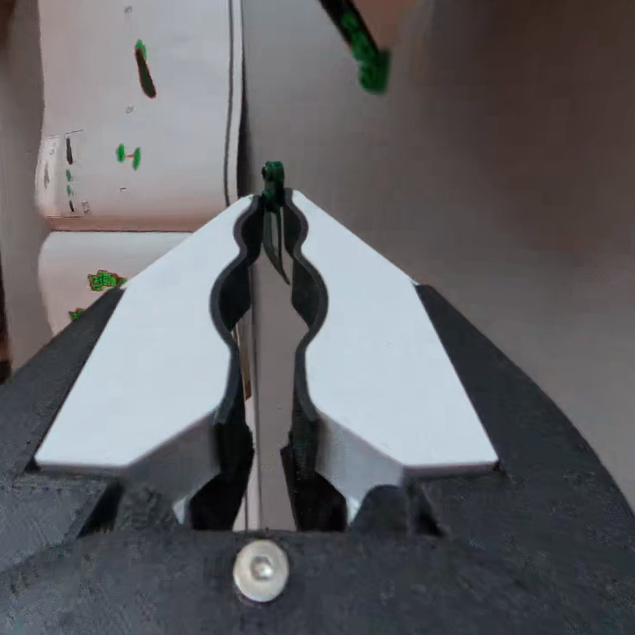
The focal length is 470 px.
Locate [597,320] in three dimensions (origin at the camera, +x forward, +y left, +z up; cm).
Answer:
(15.3, -8.3, 0.2)

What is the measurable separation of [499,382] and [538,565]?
0.03m

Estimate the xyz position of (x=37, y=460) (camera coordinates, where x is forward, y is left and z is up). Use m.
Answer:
(0.066, 0.039, -0.019)

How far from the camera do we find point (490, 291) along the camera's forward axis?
167 millimetres

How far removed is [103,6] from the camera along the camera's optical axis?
0.24 m

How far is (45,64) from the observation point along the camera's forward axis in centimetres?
27.6

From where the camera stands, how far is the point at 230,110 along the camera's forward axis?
0.20 m

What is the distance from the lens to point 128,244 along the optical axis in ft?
0.84

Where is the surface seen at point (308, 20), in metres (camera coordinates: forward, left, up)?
(0.178, 0.004, 0.124)

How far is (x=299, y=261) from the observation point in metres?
0.10

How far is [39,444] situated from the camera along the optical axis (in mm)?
68

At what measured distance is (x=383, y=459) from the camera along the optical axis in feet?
0.23

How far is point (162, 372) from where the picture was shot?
0.08m
